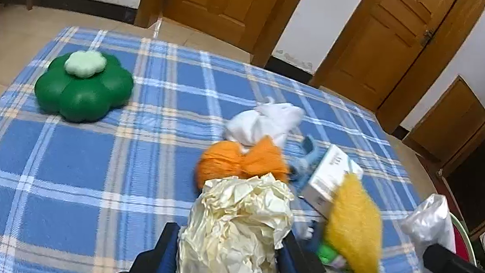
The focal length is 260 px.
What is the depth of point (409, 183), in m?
0.35
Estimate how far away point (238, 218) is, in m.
0.10
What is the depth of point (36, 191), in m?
0.14
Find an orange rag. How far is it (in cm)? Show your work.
Position in the image: (223, 159)
Opposite edges: (197, 164), (282, 159)
Apparent size = √((282 - 197)² + (164 - 159)²) = 85 px
True size ≈ 6.5 cm
Depth = focal length · true size / apparent size = 260 · 6.5 / 85 = 19.9 cm
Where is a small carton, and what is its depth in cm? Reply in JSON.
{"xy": [323, 182], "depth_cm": 23.0}
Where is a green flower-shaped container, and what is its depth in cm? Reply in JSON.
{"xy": [81, 100], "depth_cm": 17.9}
